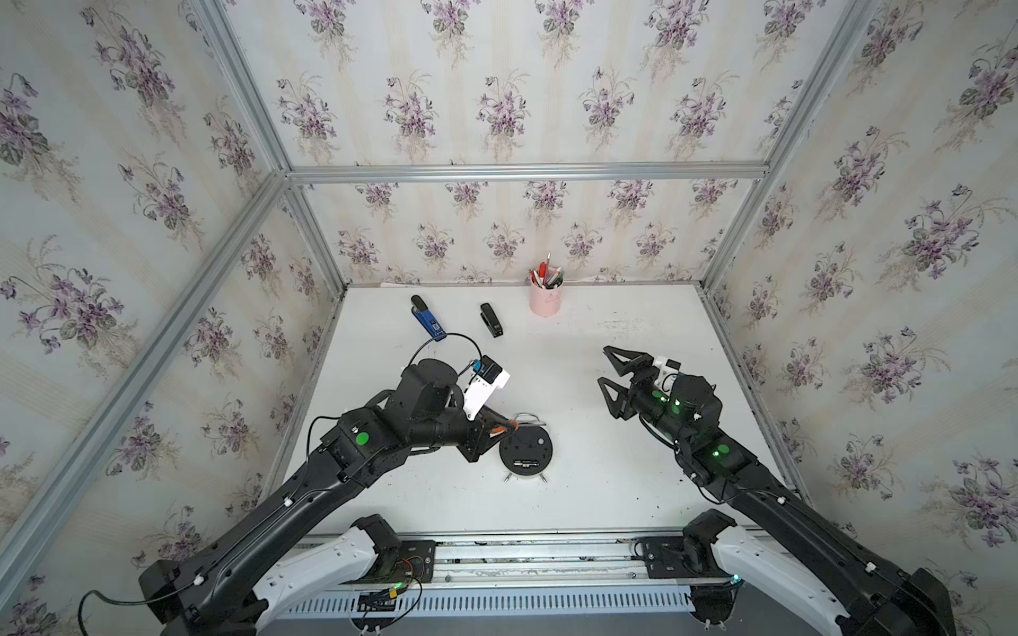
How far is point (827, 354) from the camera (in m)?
0.842
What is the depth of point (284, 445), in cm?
94.8
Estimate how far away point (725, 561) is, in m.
0.618
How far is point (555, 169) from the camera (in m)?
0.984
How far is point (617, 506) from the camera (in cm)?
81.9
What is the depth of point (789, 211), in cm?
93.4
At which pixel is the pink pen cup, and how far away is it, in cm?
(545, 294), 108.5 cm
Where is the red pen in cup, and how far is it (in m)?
(543, 266), 1.091 m
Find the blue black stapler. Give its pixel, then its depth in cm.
(426, 317), 110.1 cm
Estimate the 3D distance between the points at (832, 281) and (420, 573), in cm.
102.3
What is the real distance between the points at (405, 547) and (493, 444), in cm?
33.8
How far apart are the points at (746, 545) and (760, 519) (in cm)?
12.6
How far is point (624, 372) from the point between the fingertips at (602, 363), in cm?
9.1
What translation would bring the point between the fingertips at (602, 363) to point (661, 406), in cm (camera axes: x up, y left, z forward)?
-5.8, -7.3, -11.3
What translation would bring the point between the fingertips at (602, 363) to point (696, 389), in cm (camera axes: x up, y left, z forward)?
-1.8, -9.8, -18.3
